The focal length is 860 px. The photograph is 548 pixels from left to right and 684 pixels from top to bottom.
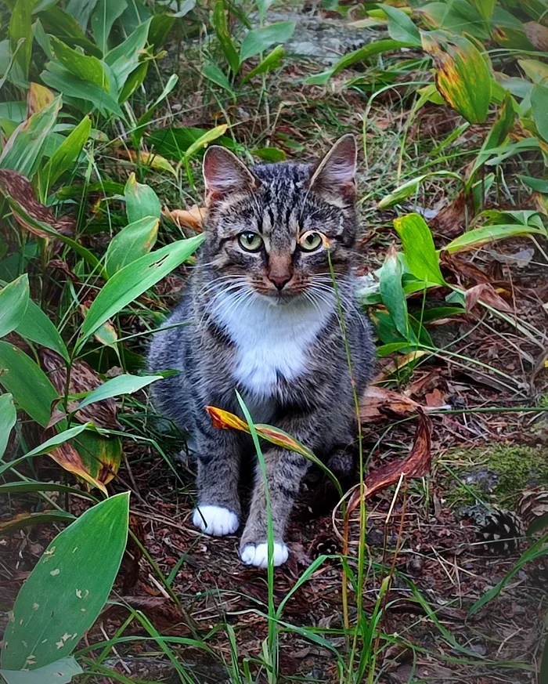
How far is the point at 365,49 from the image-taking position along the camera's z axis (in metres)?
4.54

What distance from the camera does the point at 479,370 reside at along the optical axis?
12.1ft

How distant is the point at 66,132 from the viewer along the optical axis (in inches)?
154

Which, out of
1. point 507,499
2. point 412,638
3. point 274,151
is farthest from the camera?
point 274,151

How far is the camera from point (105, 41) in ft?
13.6

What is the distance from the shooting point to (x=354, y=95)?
498 cm

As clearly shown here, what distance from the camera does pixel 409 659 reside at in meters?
2.30

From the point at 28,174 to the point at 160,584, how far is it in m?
1.53

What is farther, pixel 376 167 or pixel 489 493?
pixel 376 167

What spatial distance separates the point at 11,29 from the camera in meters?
3.64

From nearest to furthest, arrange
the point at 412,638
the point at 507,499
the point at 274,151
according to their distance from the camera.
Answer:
the point at 412,638
the point at 507,499
the point at 274,151

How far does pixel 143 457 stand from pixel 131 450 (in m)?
0.05

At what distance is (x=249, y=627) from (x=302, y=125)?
3.09 metres

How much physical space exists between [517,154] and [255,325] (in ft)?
6.50

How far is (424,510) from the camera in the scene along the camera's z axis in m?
2.97

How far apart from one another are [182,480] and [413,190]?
1788 mm

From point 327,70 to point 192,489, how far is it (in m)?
2.69

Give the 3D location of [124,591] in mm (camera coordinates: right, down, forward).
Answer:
(-431, 715, 2473)

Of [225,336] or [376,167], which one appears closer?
[225,336]

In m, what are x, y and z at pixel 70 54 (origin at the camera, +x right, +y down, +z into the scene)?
(-0.86, -1.22, 3.64)

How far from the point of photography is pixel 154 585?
8.30ft

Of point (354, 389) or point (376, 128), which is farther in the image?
point (376, 128)

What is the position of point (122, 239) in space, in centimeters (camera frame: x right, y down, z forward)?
(-52, -35, 293)
